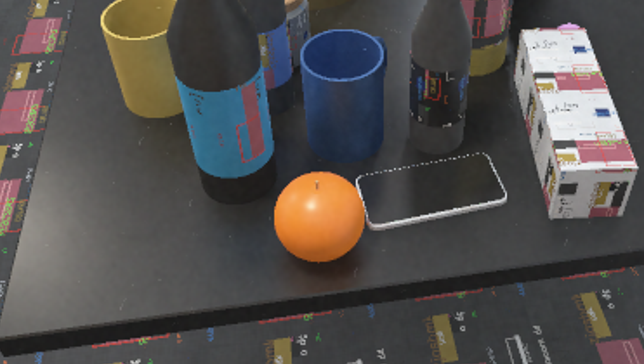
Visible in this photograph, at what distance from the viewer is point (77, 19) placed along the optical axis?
1.009 m

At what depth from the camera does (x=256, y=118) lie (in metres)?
0.719

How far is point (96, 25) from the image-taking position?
1.000 meters

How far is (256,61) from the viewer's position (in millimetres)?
681

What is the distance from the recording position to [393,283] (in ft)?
2.339

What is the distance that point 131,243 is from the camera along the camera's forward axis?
2.507 ft

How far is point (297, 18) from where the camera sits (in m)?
0.871

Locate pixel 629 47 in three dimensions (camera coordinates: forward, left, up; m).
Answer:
(0.919, -0.386, 0.169)

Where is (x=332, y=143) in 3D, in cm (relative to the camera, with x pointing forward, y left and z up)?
(79.7, -1.1, 4.1)

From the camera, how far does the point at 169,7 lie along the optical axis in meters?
0.859

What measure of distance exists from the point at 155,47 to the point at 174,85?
0.186 ft

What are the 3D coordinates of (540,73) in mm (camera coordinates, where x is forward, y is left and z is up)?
(786, -231, 114)

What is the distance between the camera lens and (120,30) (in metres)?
0.865
